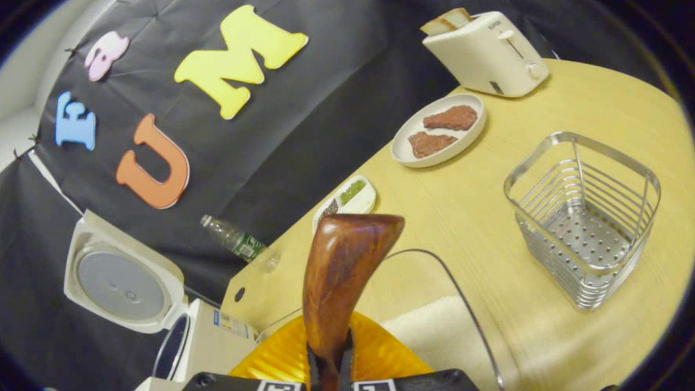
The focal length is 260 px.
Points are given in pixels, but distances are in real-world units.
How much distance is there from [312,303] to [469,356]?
189 mm

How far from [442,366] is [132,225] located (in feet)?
3.226

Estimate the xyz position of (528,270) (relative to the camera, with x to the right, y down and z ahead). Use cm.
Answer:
(17.8, 7.6, 18.3)

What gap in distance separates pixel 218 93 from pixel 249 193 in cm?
36.4

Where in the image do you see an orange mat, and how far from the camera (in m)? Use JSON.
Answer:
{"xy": [293, 357], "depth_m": 0.083}

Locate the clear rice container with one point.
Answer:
[451, 334]

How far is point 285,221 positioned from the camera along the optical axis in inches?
30.15

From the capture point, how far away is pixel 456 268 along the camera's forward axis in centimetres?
25.2

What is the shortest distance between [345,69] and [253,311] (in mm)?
748

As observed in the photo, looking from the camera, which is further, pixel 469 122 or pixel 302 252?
pixel 302 252

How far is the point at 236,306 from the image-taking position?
0.598 metres

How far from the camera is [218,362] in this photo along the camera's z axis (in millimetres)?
204

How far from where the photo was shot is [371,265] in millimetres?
85

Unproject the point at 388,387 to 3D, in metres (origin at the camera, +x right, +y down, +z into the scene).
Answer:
(0.015, 0.069, 0.056)

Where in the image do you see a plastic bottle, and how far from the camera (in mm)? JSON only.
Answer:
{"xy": [231, 239], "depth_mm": 530}

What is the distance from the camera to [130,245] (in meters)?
0.269

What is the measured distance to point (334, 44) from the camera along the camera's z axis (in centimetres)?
56.7

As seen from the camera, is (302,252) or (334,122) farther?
(334,122)

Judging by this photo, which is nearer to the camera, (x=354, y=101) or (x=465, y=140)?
(x=465, y=140)

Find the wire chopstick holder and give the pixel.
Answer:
(582, 216)

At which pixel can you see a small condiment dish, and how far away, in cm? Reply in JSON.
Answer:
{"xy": [347, 201], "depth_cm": 53.4}

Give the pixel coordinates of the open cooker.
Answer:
(170, 317)

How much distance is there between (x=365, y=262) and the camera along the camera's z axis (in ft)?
0.272
